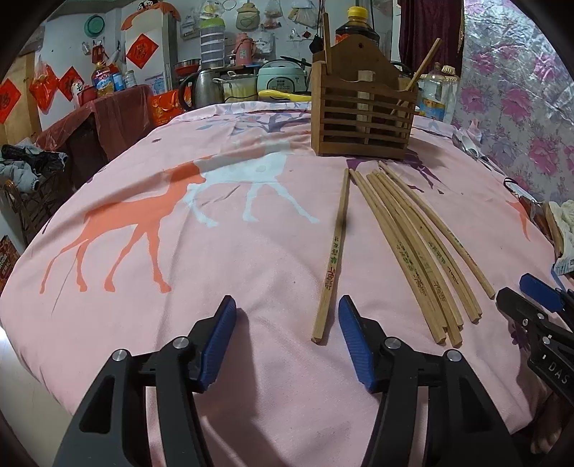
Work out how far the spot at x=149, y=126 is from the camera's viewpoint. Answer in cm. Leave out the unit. 153.7
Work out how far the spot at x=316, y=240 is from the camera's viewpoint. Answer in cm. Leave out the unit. 16.5
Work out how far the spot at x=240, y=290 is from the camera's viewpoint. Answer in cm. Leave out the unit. 13.2
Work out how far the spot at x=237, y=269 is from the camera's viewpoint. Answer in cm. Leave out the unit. 14.4
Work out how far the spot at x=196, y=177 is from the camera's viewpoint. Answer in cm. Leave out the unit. 24.0
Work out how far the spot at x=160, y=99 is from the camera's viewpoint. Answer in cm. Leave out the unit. 144.0
